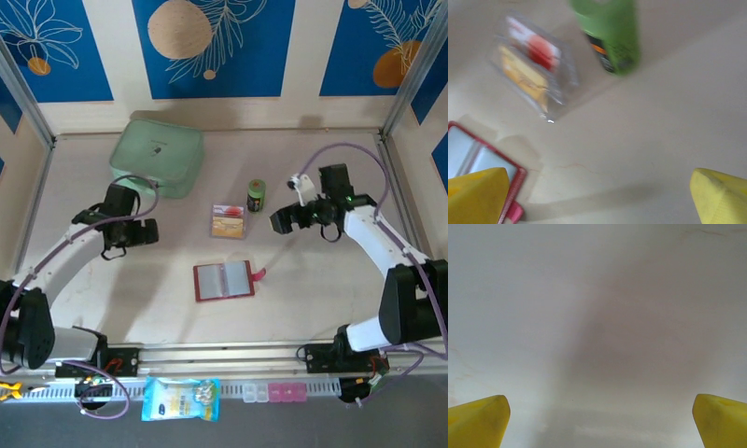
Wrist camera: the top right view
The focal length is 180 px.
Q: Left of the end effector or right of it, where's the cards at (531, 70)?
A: left
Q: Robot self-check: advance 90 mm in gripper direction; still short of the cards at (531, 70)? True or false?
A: true
